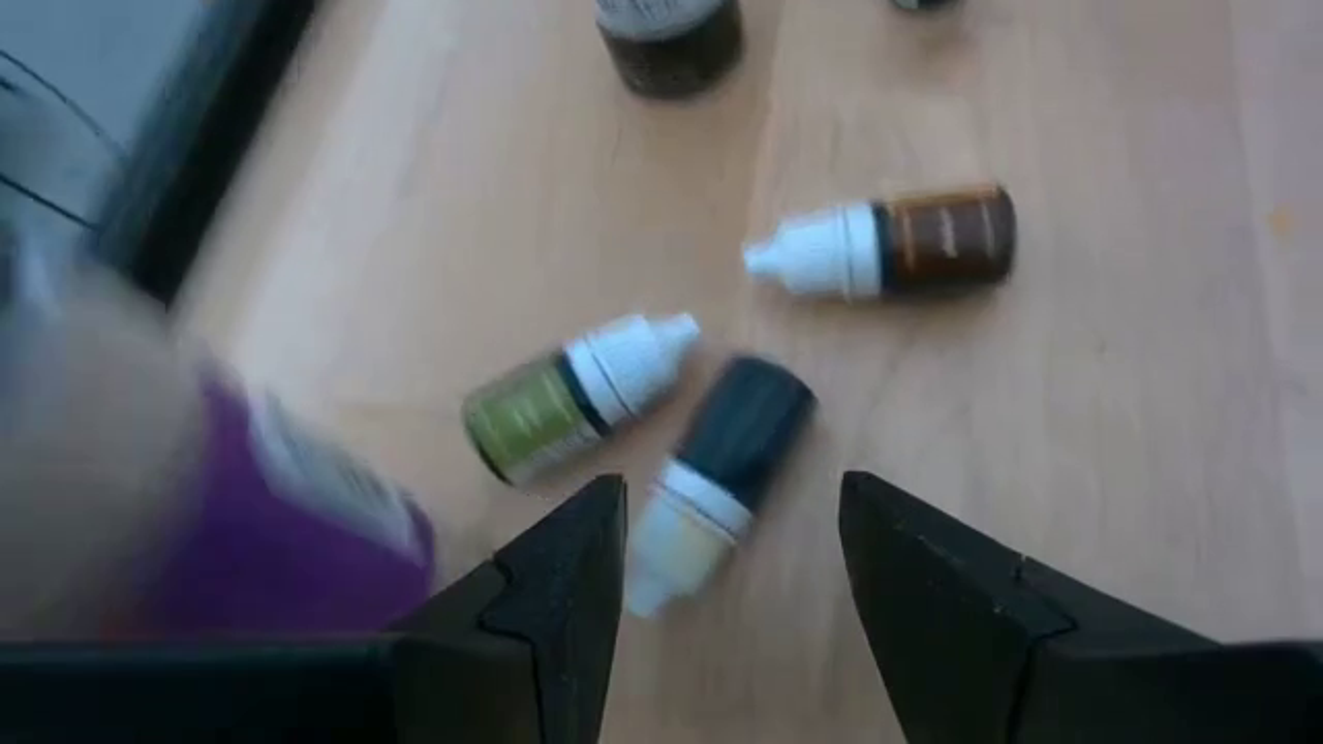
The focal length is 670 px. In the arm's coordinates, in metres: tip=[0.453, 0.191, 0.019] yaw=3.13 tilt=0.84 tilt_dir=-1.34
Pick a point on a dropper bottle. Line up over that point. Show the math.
Dropper bottle: pixel (925, 244)
Where the gripper would land: (729, 495)
Gap right in the picture ≈ 0.037 m
Gap up in the picture ≈ 0.041 m
Picture right, in the arm's axes = (cos(yaw), sin(yaw)) = (cos(3.13), sin(3.13)) = (-1.000, 0.012)
Picture up, in the arm's axes = (-sin(yaw), cos(yaw)) = (-0.012, -1.000)
Move = gap right · picture right + gap up · picture up = 0.037 · (-1.000, 0.012) + 0.041 · (-0.012, -1.000) = (-0.037, -0.041) m
New position = tip + move = (0.453, 0.191) + (-0.037, -0.041) = (0.416, 0.150) m
Distance to move = √((-0.037)² + (-0.041)²) = 0.055 m
Lined up before moving (within 0.02 m)? 0.055 ≥ 0.02, so no
